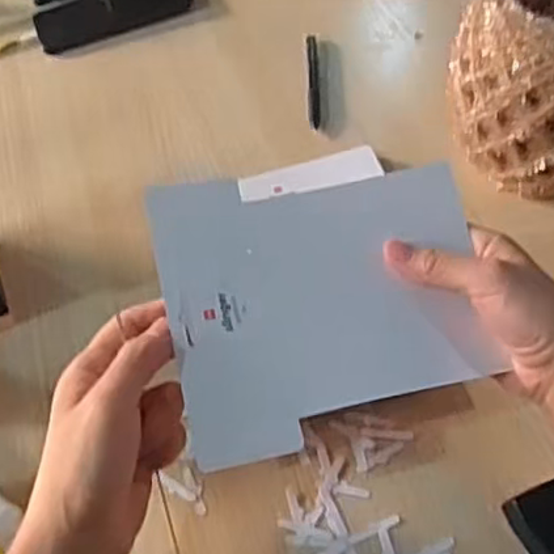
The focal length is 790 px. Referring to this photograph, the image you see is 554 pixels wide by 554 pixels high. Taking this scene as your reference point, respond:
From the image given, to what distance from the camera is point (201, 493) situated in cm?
47.5

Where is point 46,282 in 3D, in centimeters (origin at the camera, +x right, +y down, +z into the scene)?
(-17.6, 0.4, 61.1)

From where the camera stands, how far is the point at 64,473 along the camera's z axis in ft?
1.216

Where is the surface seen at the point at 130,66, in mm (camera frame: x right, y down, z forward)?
(-142, -204, 774)

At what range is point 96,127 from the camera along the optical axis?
71.5cm

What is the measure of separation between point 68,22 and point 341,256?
1.713ft

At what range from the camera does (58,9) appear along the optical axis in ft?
2.786

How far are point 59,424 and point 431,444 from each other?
0.721ft

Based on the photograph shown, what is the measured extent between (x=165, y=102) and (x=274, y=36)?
13.4 cm

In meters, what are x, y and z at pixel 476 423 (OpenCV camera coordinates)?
(0.123, 0.090, 0.479)

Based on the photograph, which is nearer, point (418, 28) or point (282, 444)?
point (282, 444)

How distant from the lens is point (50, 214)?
0.651 meters

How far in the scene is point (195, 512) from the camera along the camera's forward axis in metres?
0.466

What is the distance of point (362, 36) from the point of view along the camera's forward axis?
0.758 m

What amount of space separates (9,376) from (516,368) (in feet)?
1.135

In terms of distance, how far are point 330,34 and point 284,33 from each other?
0.148 feet

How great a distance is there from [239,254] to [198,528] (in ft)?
0.530

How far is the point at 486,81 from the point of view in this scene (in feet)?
1.774

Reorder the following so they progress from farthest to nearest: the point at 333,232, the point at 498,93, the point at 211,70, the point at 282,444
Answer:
the point at 211,70, the point at 498,93, the point at 333,232, the point at 282,444

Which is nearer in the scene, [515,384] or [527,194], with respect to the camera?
[515,384]

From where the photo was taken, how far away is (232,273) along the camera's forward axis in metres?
0.439

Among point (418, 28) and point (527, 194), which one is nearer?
point (527, 194)

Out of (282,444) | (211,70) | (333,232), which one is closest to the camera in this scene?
(282,444)
